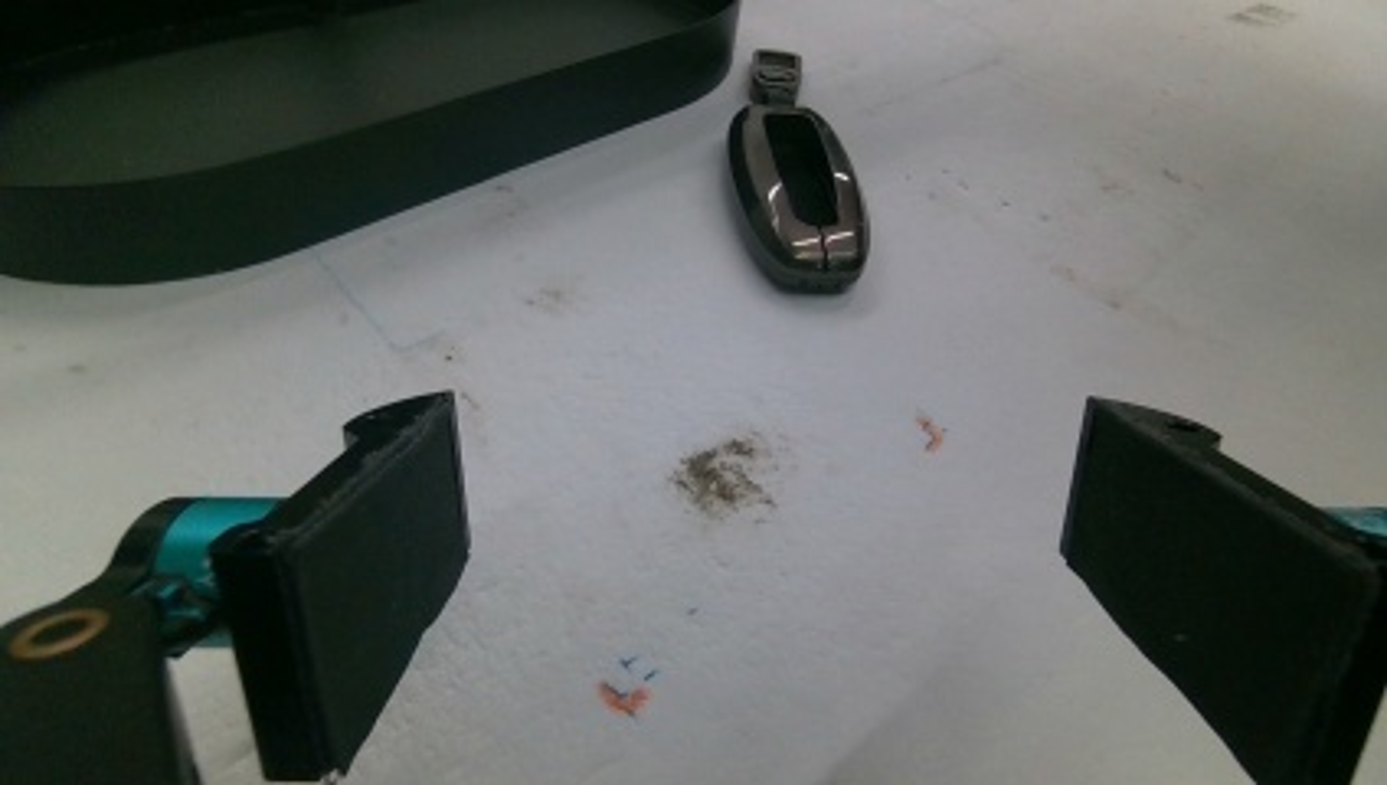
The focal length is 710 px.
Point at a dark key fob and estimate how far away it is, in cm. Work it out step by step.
Location: (793, 168)
Endpoints: (737, 187), (845, 160)
Apparent size = √((845 − 737)² + (187 − 160)²) = 111 px
True size ≈ 3.7 cm
Depth = focal length × true size / apparent size = 710 × 3.7 / 111 = 23.7 cm
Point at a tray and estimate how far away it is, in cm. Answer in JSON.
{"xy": [227, 125], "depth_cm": 24.0}
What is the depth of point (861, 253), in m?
0.209
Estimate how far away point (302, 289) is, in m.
0.195
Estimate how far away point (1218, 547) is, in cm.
6.9
